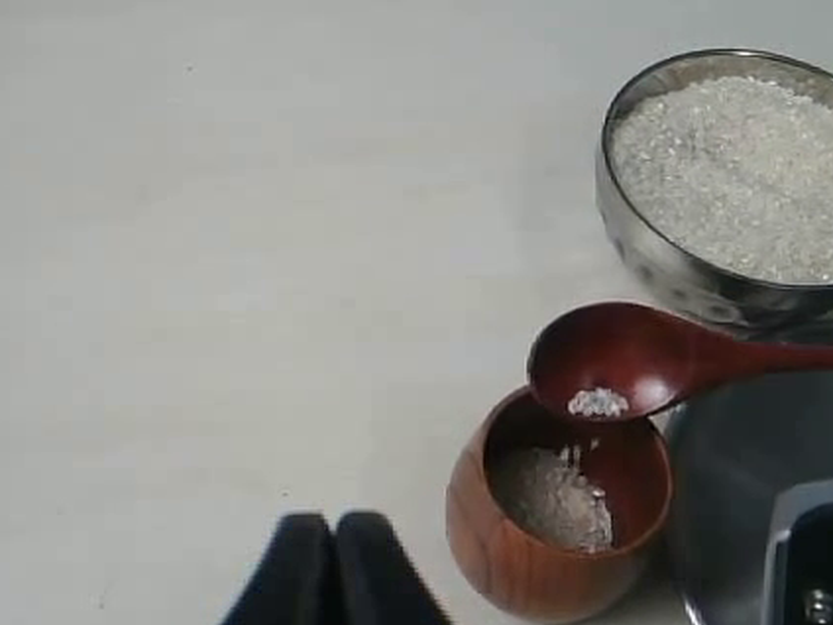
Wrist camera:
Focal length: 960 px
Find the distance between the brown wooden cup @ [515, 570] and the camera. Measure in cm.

32.8 centimetres

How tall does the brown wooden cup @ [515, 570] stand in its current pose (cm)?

7.6 centimetres

